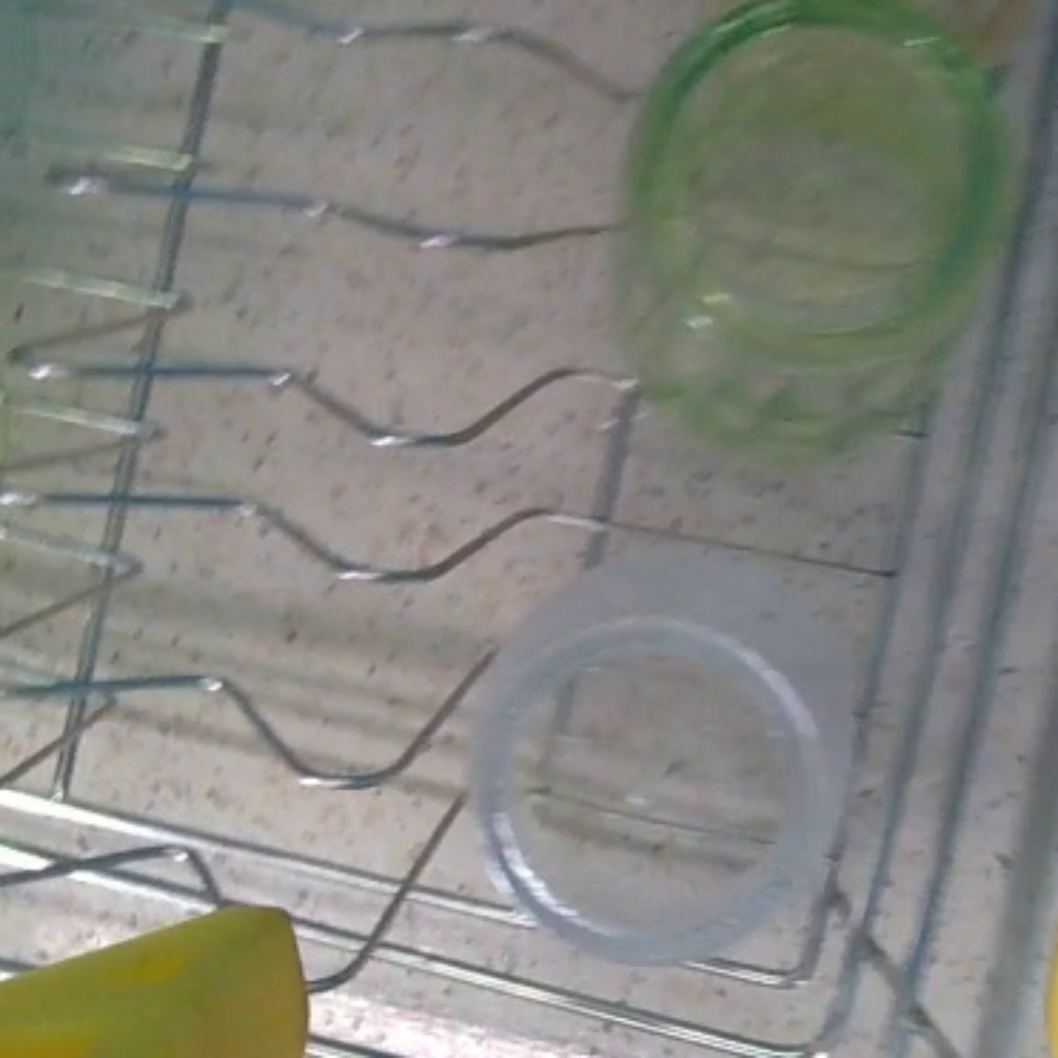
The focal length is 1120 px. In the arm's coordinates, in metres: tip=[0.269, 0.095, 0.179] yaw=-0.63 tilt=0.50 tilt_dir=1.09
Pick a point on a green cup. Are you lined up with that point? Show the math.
Green cup: pixel (814, 209)
Going straight down, the gripper lands at: (733, 724)
Error right in the image ≈ 0.015 m
Error up in the image ≈ 0.084 m
Image right, in the arm's axes = (cos(yaw), sin(yaw)) = (cos(-0.63), sin(-0.63)) = (0.808, -0.589)
Image up, in the arm's axes = (-sin(yaw), cos(yaw)) = (0.589, 0.808)
Move = error right × image right + error up × image up = 0.015 × (0.808, -0.589) + 0.084 × (0.589, 0.808) = (0.062, 0.059) m
Target = tip + move = (0.269, 0.095) + (0.062, 0.059) = (0.331, 0.154) m
Distance to move = √(0.062² + 0.059²) = 0.086 m
Lined up (within 0.02 m)? 0.086 ≥ 0.02, so no
